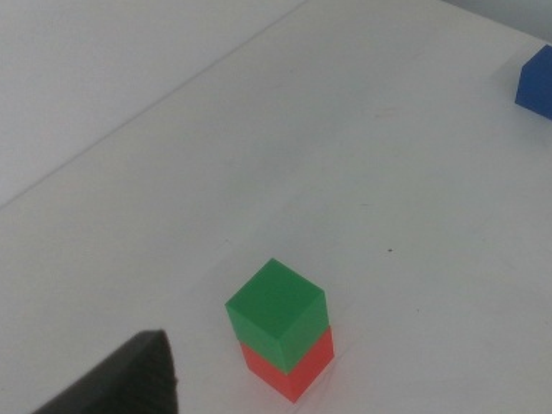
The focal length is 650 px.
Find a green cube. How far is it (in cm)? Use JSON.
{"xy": [278, 307], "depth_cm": 43.5}
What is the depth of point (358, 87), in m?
0.789
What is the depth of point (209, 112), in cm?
77.2
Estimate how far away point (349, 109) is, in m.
0.765
